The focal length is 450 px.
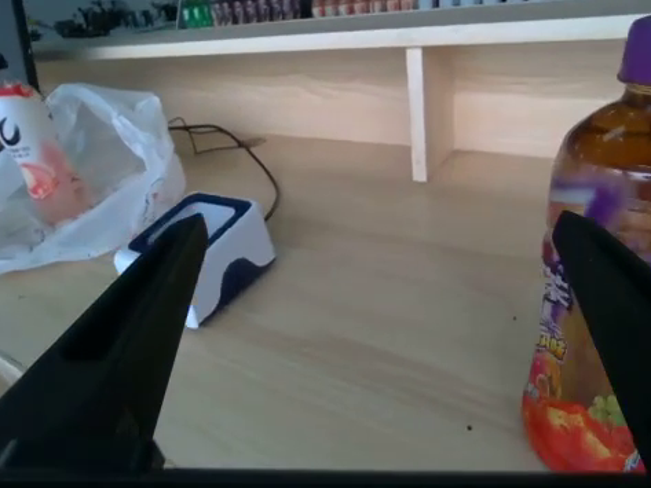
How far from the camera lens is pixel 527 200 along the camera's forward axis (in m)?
0.473

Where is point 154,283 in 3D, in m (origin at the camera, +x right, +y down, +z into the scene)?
(-0.035, 0.008, 0.094)

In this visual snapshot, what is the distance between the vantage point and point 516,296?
35.6cm

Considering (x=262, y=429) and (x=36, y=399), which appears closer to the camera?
(x=36, y=399)

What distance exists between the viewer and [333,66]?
0.645 m

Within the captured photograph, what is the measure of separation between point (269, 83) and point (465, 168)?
0.359m

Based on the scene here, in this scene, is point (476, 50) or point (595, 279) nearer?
point (595, 279)

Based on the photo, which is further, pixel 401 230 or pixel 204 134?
pixel 204 134

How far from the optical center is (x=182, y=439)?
301 mm

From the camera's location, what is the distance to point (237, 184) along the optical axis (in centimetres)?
63.8

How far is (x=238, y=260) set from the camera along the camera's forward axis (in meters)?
0.410

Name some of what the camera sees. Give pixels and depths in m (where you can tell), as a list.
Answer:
- clear shopping bag [119, 135]
- white barcode scanner [215, 238]
- purple-capped juice bottle [640, 245]
- leaning pink bottle [30, 149]: 0.586 m

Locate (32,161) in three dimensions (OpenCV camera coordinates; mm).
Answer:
(-373, -105, 594)

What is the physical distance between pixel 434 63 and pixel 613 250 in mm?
457

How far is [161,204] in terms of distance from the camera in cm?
57.1

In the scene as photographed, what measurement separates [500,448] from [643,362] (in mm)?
203

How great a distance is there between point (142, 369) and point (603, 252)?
10.0 centimetres

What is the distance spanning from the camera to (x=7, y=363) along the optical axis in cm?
40.1
